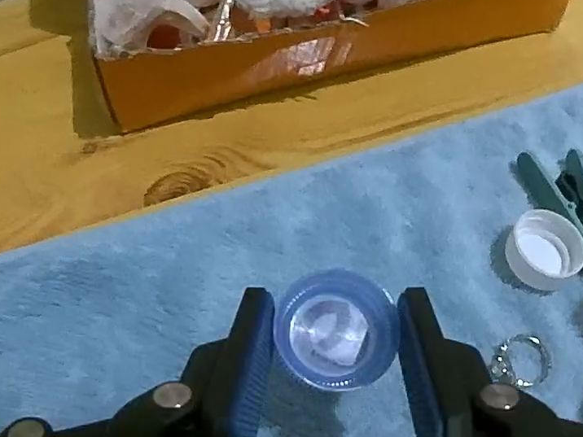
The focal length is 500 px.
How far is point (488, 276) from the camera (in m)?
0.183
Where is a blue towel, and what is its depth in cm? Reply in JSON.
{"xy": [88, 286], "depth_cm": 16.5}
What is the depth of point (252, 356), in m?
0.091
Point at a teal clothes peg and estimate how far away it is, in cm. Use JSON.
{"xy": [568, 193], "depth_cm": 19.7}
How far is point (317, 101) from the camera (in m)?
0.241
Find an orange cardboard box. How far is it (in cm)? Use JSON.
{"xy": [333, 50], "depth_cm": 22.4}
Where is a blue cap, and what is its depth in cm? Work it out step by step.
Position in the image: (333, 331)
Opposite edges: (336, 268), (336, 392)
Apparent size = 392 − 268 = 124 px
Real size ≈ 3.2 cm
Depth = focal length × real size ÷ apparent size = 500 × 3.2 ÷ 124 = 12.9 cm
